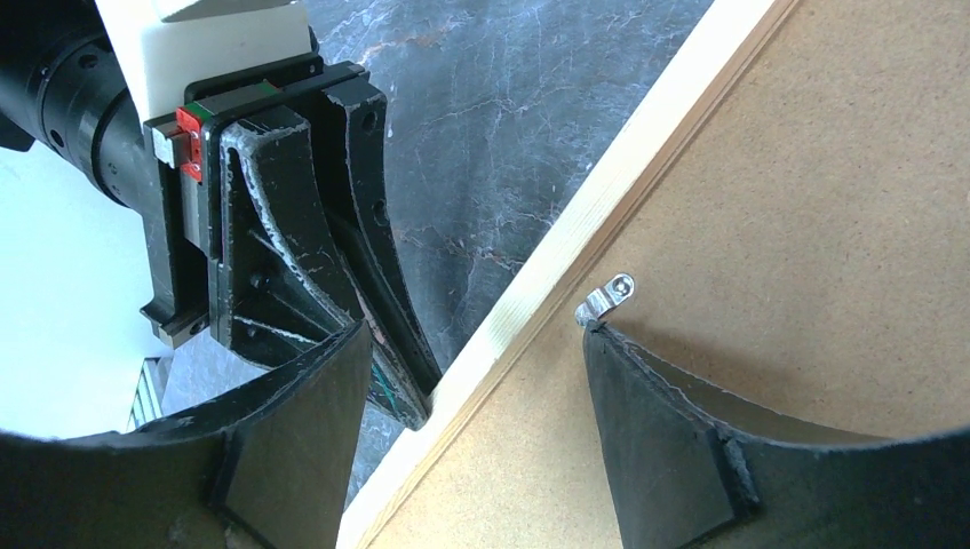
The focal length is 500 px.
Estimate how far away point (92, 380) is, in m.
0.55
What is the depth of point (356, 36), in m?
0.29
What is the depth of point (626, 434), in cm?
10.8
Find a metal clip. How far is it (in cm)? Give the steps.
Location: (611, 294)
Opposite edges: (576, 319), (631, 278)
Size in pixels = sqrt((631 - 576)**2 + (319 - 278)**2) = 69 px
Real size ~ 2.3 cm
Distance from the camera = focal length * real size / size in pixels = 500 * 2.3 / 69 = 16.7 cm
